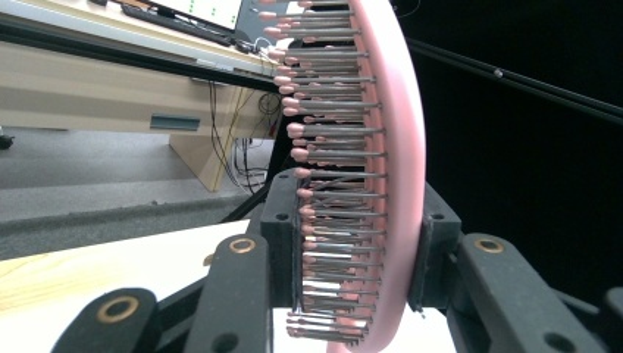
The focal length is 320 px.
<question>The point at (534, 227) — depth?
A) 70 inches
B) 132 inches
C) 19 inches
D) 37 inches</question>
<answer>D</answer>
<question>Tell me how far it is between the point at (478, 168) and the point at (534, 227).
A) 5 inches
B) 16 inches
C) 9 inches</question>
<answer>C</answer>
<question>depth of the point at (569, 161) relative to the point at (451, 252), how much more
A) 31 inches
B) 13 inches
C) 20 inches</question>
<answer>A</answer>
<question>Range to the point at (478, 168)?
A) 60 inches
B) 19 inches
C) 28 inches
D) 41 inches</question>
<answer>D</answer>
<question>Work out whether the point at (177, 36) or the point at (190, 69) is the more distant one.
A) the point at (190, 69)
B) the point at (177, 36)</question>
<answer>B</answer>
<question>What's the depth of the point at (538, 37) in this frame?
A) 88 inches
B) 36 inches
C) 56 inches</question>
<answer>B</answer>
